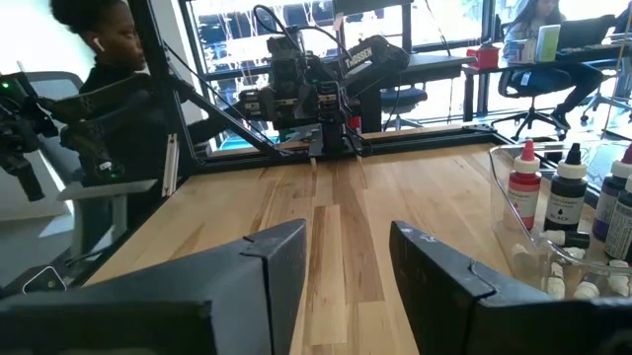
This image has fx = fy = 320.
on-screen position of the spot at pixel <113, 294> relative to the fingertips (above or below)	below
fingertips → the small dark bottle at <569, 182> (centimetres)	37
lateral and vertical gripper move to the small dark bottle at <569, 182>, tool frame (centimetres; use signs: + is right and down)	(27, 8)
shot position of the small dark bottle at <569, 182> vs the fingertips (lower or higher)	higher
